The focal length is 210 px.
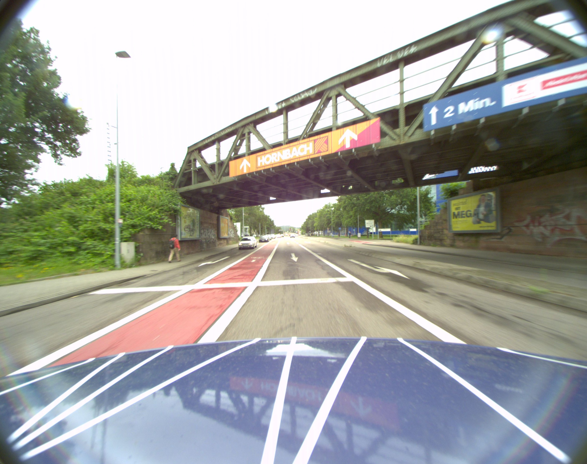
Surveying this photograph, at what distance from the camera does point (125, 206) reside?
1251 centimetres

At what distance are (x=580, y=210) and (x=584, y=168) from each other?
2.55 meters

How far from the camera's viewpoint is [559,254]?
1023 centimetres

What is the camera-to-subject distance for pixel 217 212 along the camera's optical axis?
2874 centimetres

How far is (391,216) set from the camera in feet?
125

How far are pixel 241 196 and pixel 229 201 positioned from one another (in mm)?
3017

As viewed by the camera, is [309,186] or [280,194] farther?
[280,194]

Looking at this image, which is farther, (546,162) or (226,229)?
(226,229)

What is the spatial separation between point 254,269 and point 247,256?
6.67 meters

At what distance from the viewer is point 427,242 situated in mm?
19480

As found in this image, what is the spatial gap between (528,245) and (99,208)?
2449 centimetres

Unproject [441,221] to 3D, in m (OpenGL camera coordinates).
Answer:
(12.78, 1.09, -17.87)

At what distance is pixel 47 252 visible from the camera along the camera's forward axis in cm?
914

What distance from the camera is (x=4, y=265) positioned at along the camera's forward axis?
8376mm

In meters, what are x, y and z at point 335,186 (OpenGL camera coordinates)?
(3.44, 4.05, -17.57)

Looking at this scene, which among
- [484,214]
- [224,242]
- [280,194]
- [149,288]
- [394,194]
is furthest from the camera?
[394,194]

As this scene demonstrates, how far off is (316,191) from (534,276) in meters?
16.3

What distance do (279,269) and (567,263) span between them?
484 inches

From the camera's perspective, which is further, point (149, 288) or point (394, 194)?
point (394, 194)

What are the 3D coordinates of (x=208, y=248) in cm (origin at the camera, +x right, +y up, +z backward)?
(-905, -146, -2160)

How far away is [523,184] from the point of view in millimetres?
11786

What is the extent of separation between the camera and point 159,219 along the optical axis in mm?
12873

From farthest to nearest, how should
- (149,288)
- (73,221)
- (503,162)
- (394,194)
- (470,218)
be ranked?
(394,194), (470,218), (503,162), (73,221), (149,288)
